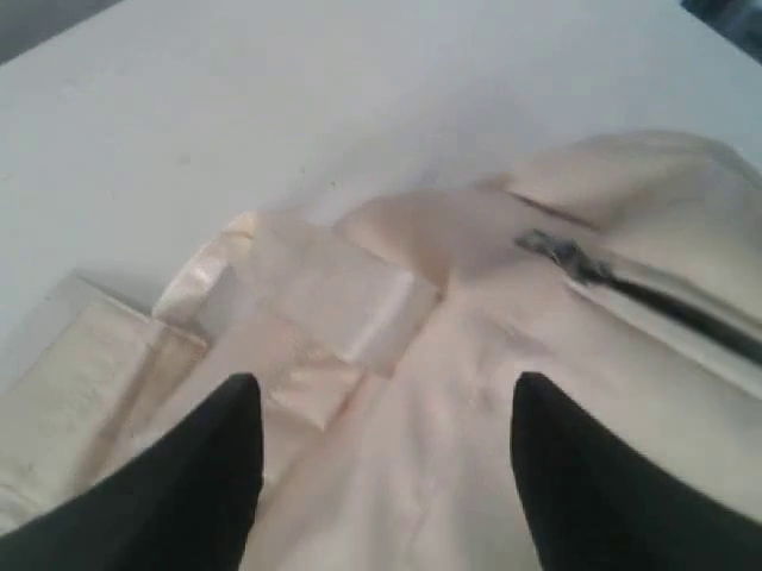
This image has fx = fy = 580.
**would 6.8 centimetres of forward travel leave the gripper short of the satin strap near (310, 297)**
Yep.

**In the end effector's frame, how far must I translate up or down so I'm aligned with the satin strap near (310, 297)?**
Down 3.9 centimetres.

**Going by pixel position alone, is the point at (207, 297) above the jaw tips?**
Yep.

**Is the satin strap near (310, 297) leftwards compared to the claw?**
Yep.

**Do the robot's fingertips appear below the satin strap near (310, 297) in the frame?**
Yep.

